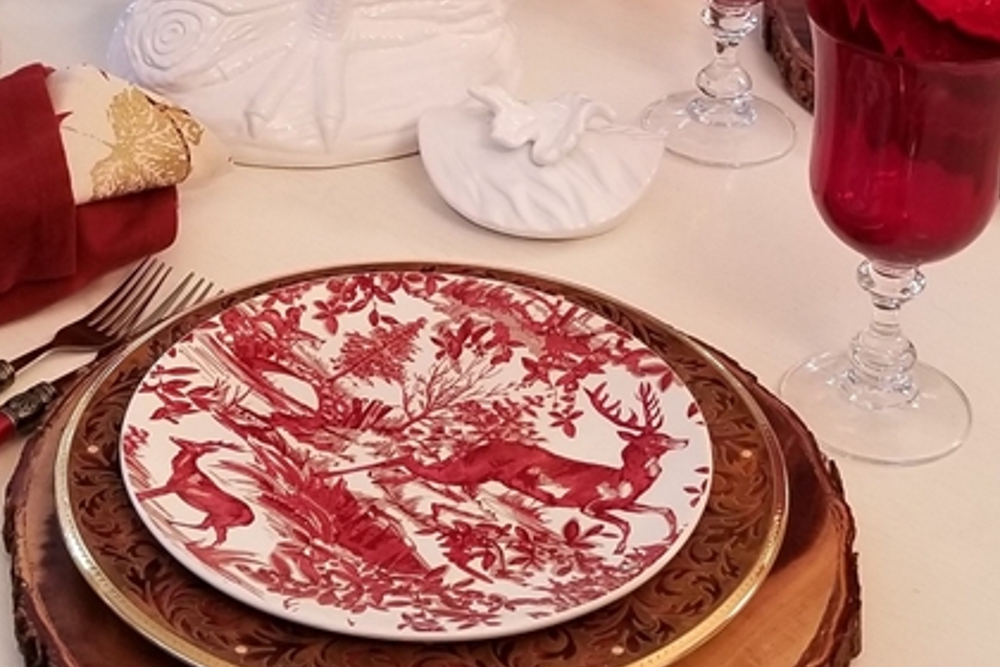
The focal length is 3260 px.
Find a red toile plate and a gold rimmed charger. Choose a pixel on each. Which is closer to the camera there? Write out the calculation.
Red toile plate: pixel (415, 453), depth ≈ 126.4 cm
Gold rimmed charger: pixel (439, 663), depth ≈ 114.8 cm
Compare the depths: 114.8 < 126.4
Closer to the camera: gold rimmed charger
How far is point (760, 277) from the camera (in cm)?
143.9
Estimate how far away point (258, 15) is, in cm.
155.0
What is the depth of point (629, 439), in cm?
126.3
